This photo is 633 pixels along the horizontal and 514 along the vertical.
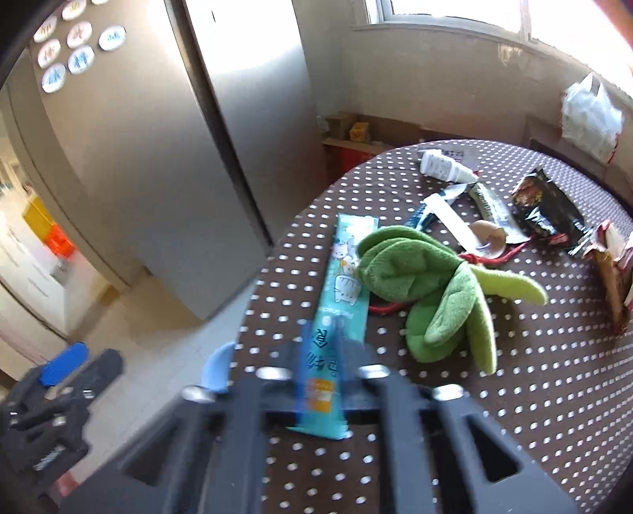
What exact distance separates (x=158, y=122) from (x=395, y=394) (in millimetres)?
759

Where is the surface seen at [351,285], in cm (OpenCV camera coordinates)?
(1.9, 1.2, 14.0)

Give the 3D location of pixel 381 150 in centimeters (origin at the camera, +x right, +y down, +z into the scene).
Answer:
(28.8, -52.5, 100.4)

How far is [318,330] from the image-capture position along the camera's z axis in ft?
0.41

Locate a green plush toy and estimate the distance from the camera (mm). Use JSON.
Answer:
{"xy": [431, 285], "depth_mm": 124}

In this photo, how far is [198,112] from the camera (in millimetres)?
549

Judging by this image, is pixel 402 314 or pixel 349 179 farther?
pixel 349 179

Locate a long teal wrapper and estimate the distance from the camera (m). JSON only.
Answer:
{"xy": [340, 285], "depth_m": 0.140}

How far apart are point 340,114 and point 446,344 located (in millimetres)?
1301

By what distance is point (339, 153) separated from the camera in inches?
46.87

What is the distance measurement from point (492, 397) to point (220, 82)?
2.847 feet

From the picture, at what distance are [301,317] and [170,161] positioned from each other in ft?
2.26

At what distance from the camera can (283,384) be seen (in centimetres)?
7.6

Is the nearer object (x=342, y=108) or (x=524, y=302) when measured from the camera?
(x=524, y=302)

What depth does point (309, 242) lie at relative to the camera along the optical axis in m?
0.18

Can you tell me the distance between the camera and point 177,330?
963 millimetres

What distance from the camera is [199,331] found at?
0.94m

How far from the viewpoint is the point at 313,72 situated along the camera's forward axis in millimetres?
1080

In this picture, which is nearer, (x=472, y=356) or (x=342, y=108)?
(x=472, y=356)
